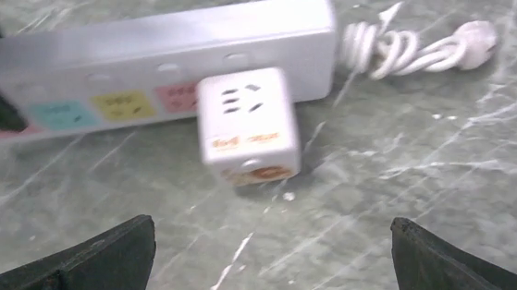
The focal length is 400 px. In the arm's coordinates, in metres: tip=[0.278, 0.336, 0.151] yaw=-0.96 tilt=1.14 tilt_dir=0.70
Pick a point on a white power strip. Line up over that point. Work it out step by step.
White power strip: at (106, 76)
Going straight down, the gripper lands at: (315, 252)
Error right in the image ≈ -0.113 m
Error up in the image ≈ 0.097 m
Image right, in the arm's axes = (cos(yaw), sin(yaw)) = (cos(-0.96), sin(-0.96)) = (0.574, -0.819)
Image up, in the arm's axes = (-sin(yaw), cos(yaw)) = (0.819, 0.574)
Move = error right × image right + error up × image up = -0.113 × (0.574, -0.819) + 0.097 × (0.819, 0.574) = (0.015, 0.148) m
Goal = tip + move = (0.278, 0.336) + (0.015, 0.148) = (0.293, 0.484) m
Distance to move = √(0.015² + 0.148²) = 0.149 m
Lined up before moving (within 0.02 m)? 0.149 ≥ 0.02, so no
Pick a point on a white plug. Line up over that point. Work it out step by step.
White plug: at (248, 128)
Going straight down, the gripper lands at: (315, 252)
Error right in the image ≈ -0.032 m
Error up in the image ≈ 0.069 m
Image right, in the arm's axes = (cos(yaw), sin(yaw)) = (cos(-0.96), sin(-0.96)) = (0.574, -0.819)
Image up, in the arm's axes = (-sin(yaw), cos(yaw)) = (0.819, 0.574)
Move = error right × image right + error up × image up = -0.032 × (0.574, -0.819) + 0.069 × (0.819, 0.574) = (0.038, 0.066) m
Goal = tip + move = (0.278, 0.336) + (0.038, 0.066) = (0.316, 0.402) m
Distance to move = √(0.038² + 0.066²) = 0.076 m
Lined up before moving (within 0.02 m)? 0.076 ≥ 0.02, so no
